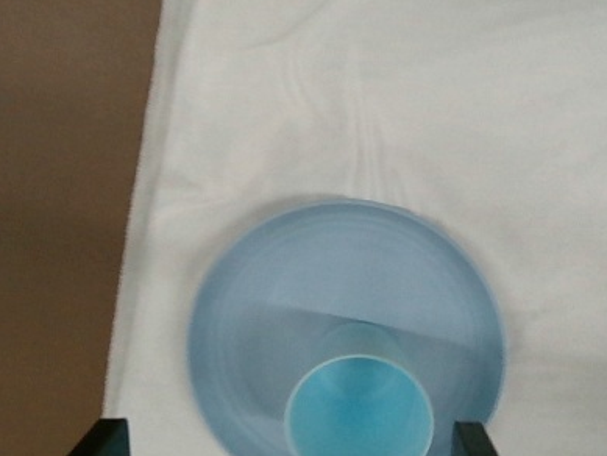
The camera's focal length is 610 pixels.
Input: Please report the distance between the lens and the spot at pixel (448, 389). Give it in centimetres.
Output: 38.5 centimetres
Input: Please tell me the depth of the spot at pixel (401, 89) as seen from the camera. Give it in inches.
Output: 14.4 inches
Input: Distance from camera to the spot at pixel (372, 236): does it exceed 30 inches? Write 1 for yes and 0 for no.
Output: 0
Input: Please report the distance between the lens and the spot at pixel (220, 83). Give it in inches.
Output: 14.8 inches
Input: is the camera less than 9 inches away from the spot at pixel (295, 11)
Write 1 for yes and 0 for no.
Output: 0
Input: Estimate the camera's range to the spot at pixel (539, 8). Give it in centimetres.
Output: 35.1 centimetres
